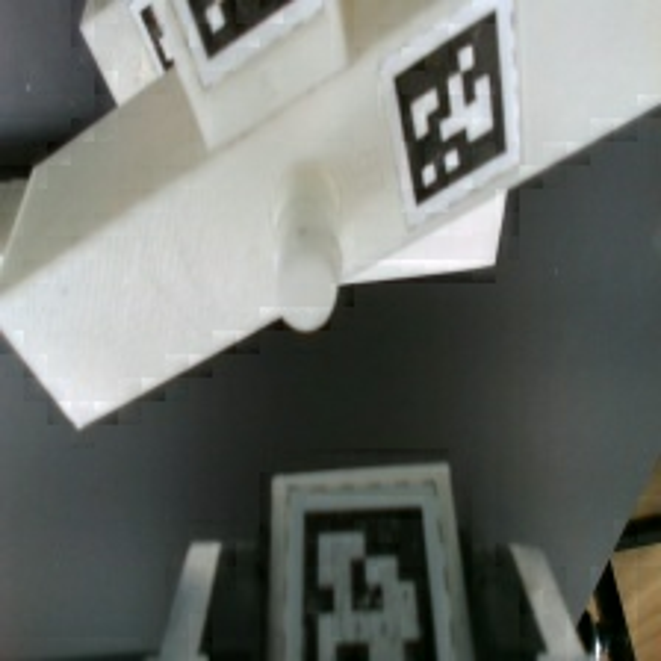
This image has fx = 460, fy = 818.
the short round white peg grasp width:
0.011 meters
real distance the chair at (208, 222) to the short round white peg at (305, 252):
0.026 meters
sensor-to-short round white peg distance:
0.089 meters
